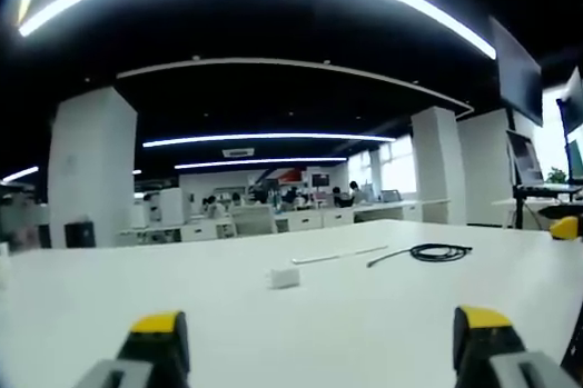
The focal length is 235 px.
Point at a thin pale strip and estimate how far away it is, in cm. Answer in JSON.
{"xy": [338, 256], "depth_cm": 63.3}
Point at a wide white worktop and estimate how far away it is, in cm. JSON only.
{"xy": [325, 350], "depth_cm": 21.6}
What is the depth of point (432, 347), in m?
0.188
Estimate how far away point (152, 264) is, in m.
0.607
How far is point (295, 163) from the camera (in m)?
6.003
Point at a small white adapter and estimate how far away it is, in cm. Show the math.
Location: (283, 276)
Edges: (270, 279), (299, 277)
Size in the image = √((299 - 270)² + (279 - 277)²) = 29 px
Real size ≈ 5.5 cm
Depth = focal length × real size / size in the image = 235 × 5.5 / 29 = 44.6 cm
